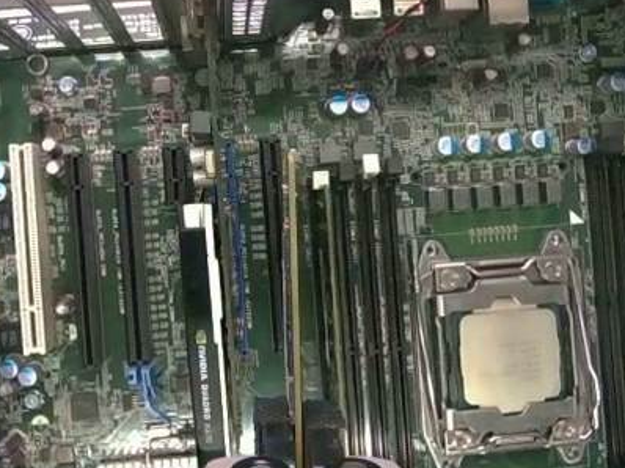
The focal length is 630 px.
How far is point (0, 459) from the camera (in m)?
0.252
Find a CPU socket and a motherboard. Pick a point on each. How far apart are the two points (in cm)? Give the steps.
CPU socket: at (503, 351), depth ≈ 26.6 cm
Motherboard: at (388, 256), depth ≈ 26.9 cm
Gap across the image ≈ 6.3 cm
Depth gap = 26.9 − 26.6 = 0.3 cm
Distance = √(gap across the image² + depth gap²) = √(6.3² + 0.3²) = 6.3 cm
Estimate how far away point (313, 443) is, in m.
0.130
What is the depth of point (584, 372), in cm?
27.1
